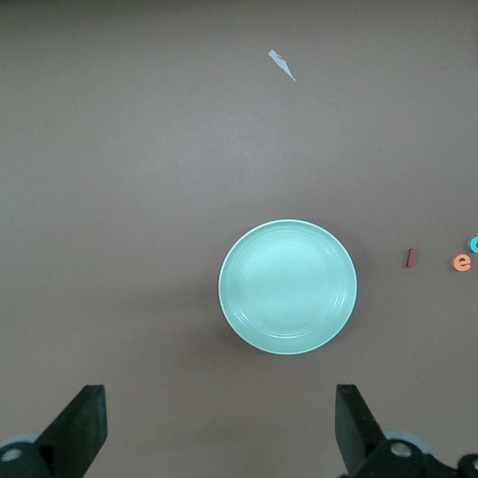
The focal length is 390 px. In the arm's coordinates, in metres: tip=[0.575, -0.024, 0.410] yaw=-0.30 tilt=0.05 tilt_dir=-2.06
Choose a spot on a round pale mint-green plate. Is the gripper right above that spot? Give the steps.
Round pale mint-green plate: at (287, 277)
Spot straight below the gripper: (242, 250)
Gap right in the picture ≈ 0.065 m
Gap up in the picture ≈ -0.043 m
Picture right, in the arm's axes = (cos(yaw), sin(yaw)) = (cos(-0.30), sin(-0.30)) = (0.955, -0.296)
Picture up, in the arm's axes = (-sin(yaw), cos(yaw)) = (0.296, 0.955)
Move = gap right × picture right + gap up × picture up = 0.065 × (0.955, -0.296) + (-0.043) × (0.296, 0.955) = (0.049, -0.060) m
Target = tip + move = (0.575, -0.024) + (0.049, -0.060) = (0.624, -0.084) m
Length of the move = √(0.049² + (-0.060)²) = 0.077 m
Lined up (within 0.02 m)? 0.077 ≥ 0.02, so no
